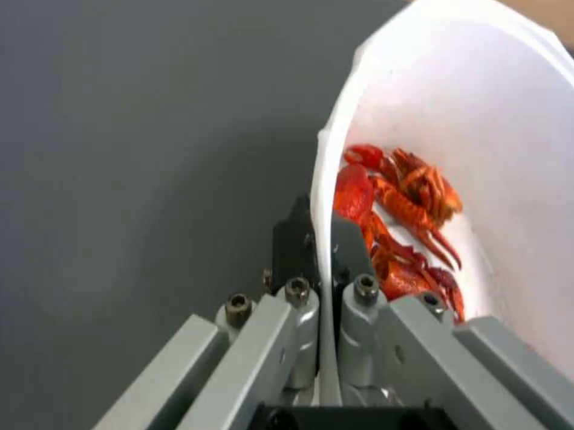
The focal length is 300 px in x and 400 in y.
[INFO] the spot at (x=158, y=320) z-depth (inches): 6.7
[INFO] the spot at (x=279, y=54) z-depth (inches): 10.4
[INFO] the spot at (x=171, y=273) z-depth (inches): 7.0
[INFO] the spot at (x=47, y=317) z-depth (inches): 6.0
